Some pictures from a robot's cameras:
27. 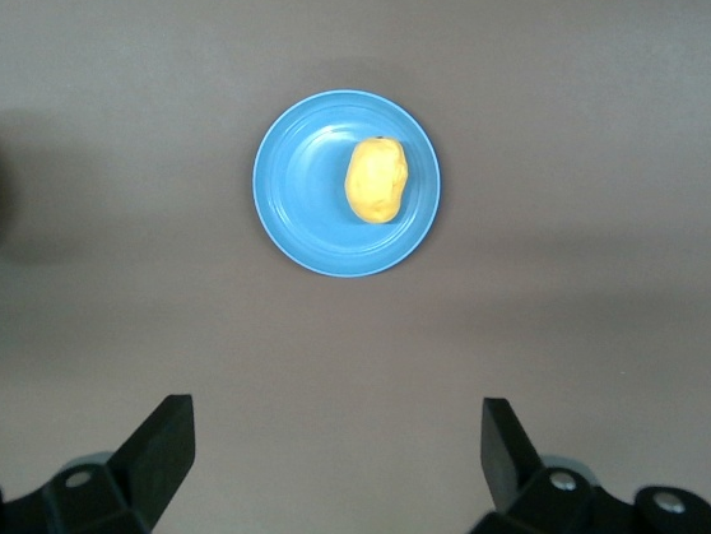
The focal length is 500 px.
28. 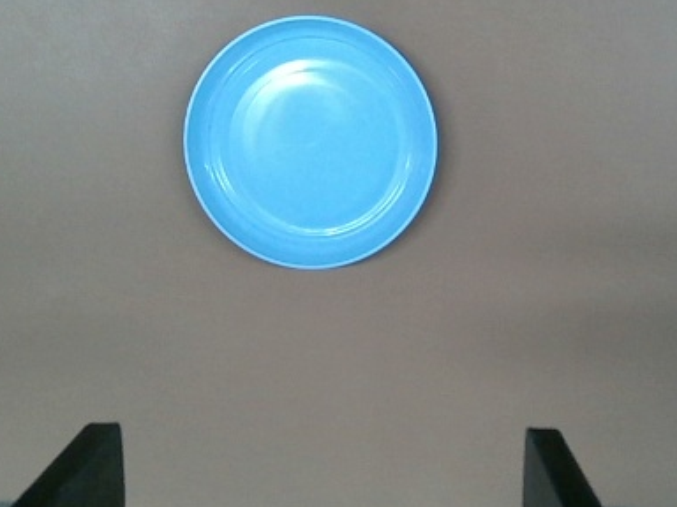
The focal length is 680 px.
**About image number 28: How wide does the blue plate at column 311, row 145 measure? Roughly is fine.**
20cm.

